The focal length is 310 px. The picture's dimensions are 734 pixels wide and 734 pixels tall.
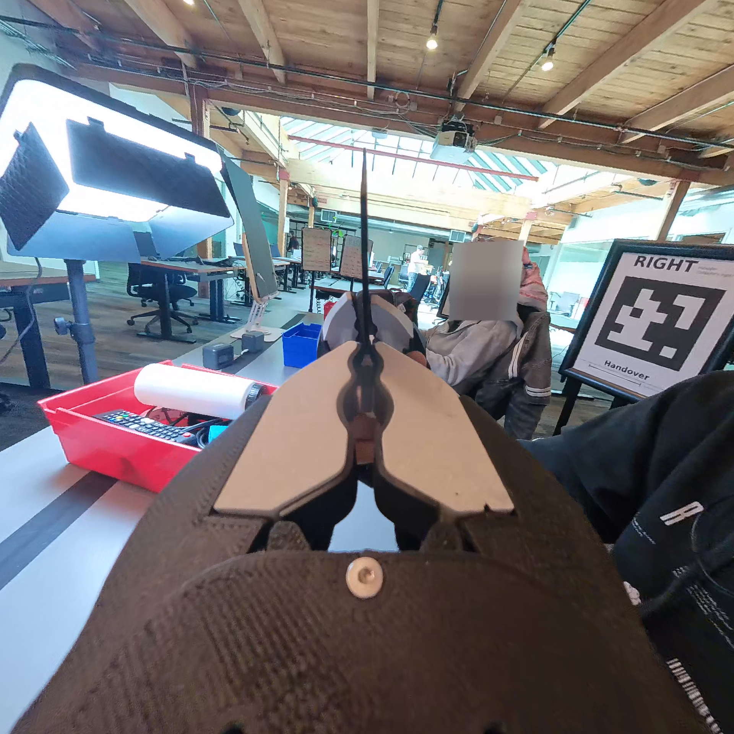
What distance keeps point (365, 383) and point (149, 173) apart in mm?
425

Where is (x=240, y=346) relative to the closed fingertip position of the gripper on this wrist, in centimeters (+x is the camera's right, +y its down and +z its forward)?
(-43.9, -6.3, 92.6)

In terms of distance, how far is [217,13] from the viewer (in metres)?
3.475

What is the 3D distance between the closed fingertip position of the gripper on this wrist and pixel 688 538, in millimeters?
364

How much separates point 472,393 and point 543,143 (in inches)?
198.15

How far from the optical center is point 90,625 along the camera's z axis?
0.156 ft

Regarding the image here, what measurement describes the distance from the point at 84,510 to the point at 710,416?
71.8 cm

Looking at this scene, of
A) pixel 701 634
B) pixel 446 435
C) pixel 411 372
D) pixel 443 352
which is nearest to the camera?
pixel 446 435

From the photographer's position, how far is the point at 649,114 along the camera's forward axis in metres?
3.936

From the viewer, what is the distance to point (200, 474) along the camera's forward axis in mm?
70

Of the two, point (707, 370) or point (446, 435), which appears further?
point (707, 370)

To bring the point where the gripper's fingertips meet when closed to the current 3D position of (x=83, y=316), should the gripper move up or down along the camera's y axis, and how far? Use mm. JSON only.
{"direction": "up", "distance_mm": 87}

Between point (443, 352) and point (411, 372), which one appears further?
point (443, 352)

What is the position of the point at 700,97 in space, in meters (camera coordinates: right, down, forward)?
(3.647, -2.948, 3.371)

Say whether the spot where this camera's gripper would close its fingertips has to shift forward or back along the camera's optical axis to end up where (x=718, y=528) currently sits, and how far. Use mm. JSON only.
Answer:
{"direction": "forward", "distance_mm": 126}

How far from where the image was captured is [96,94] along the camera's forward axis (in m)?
0.324

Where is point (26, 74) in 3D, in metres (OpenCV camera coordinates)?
(-0.319, -0.274, 0.289)

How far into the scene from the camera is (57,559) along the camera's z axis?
1.072ft

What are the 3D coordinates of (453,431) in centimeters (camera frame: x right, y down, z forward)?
(2.3, 1.7, 8.3)

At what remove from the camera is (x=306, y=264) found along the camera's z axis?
8.157 feet

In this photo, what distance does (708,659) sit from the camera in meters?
0.238

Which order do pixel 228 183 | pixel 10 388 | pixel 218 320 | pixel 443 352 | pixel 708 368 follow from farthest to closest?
pixel 218 320 → pixel 10 388 → pixel 443 352 → pixel 228 183 → pixel 708 368

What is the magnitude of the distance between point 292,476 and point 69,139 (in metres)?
0.450

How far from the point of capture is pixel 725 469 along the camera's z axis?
286mm

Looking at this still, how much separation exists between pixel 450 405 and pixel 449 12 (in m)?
4.615

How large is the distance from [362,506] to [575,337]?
63.4 centimetres

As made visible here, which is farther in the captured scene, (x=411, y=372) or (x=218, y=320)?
(x=218, y=320)
